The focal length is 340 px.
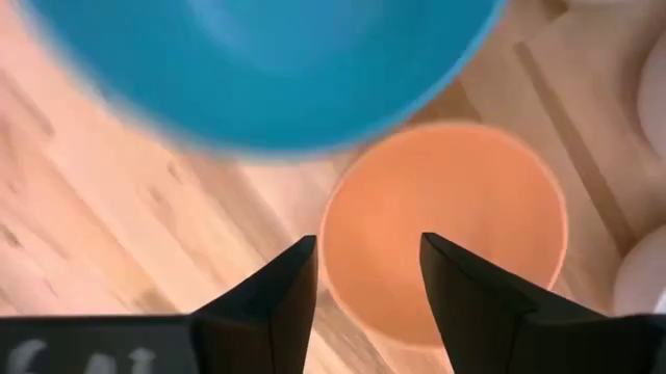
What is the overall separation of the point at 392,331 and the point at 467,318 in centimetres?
16.3

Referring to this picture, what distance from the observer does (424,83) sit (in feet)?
0.430

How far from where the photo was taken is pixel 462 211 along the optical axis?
0.263m

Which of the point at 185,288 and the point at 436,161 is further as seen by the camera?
the point at 185,288

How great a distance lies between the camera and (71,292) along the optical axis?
1.008 feet

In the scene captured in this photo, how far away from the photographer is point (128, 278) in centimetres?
30.2

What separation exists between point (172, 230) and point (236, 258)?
0.060 metres

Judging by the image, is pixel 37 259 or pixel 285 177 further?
pixel 37 259

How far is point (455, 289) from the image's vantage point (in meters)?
0.081

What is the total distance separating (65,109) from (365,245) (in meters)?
0.262

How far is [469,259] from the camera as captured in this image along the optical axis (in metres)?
0.084

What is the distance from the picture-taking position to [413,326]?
22.8cm

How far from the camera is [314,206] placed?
0.908 ft

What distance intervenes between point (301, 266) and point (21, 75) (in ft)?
1.036

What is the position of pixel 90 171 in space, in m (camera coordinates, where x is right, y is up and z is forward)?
(-0.205, 0.015, 0.277)

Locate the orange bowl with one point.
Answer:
(444, 229)

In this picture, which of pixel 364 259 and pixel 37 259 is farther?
pixel 37 259

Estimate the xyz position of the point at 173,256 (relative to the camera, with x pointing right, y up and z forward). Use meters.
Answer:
(-0.143, -0.058, 0.294)
